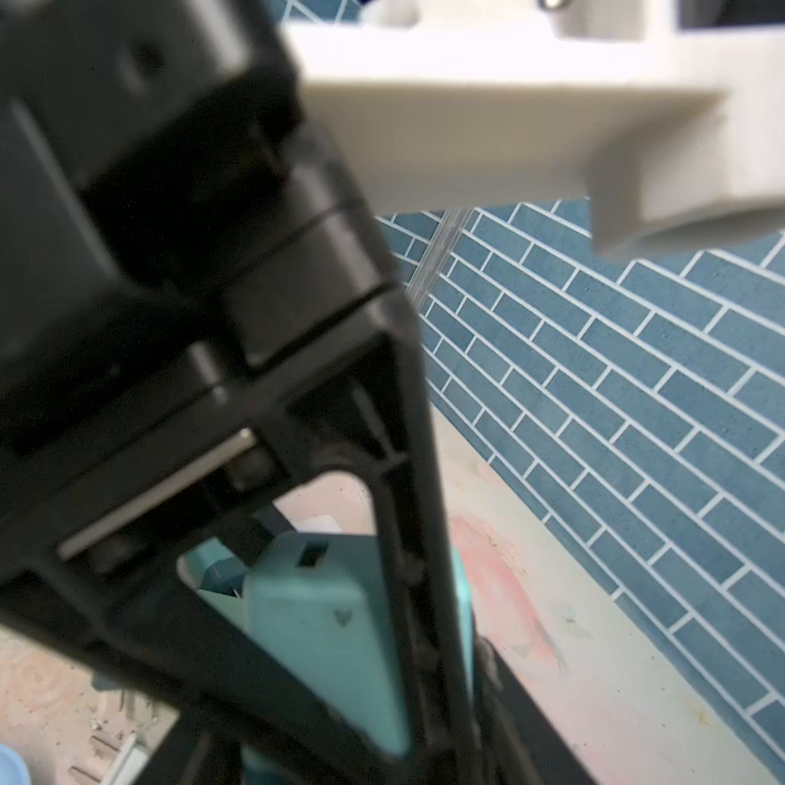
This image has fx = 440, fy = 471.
To line the gripper up with the plug at pixel (324, 632), it needs to move 3 millimeters to the left.
Aligning the fingers with the plug at pixel (324, 632), as seen in the wrist camera, takes a vertical move of 25 millimeters up.
